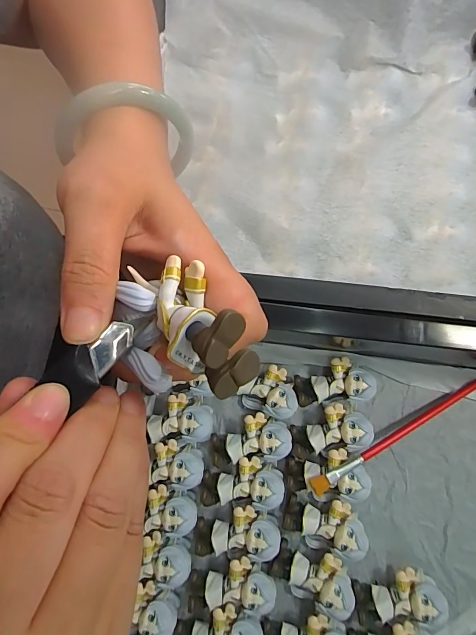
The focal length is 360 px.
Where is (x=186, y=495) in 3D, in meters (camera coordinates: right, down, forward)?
(-0.040, 0.140, 0.287)

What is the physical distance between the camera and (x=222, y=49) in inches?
12.68

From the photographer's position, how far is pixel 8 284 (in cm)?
19.7

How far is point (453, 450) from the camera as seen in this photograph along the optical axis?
0.292 meters

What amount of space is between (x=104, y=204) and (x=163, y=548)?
260 mm

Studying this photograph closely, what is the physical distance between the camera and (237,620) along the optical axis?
264 mm

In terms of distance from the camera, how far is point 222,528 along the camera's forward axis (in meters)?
0.278

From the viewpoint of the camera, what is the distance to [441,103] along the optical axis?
12.27 inches

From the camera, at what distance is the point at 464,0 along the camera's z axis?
29.9 cm

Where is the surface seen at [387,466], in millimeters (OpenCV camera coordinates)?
(122, 121, 293)

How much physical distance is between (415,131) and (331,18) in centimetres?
12.9

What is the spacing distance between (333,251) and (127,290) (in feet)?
0.693

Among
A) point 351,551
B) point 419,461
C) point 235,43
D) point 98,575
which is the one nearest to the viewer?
point 98,575

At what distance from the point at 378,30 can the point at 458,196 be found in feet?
0.529

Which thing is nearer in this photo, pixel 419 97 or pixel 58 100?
pixel 419 97

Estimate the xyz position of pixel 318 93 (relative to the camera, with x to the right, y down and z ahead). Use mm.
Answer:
(73, -202, 323)

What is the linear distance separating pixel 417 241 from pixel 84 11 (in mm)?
287

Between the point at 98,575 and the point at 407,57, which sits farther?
the point at 407,57

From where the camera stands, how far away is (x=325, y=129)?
0.316 meters

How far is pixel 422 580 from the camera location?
26.7 cm

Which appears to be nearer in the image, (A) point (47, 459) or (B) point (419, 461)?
(A) point (47, 459)

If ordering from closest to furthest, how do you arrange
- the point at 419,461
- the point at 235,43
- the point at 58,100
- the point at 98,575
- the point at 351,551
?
the point at 98,575 < the point at 351,551 < the point at 419,461 < the point at 235,43 < the point at 58,100

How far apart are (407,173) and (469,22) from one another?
0.513ft
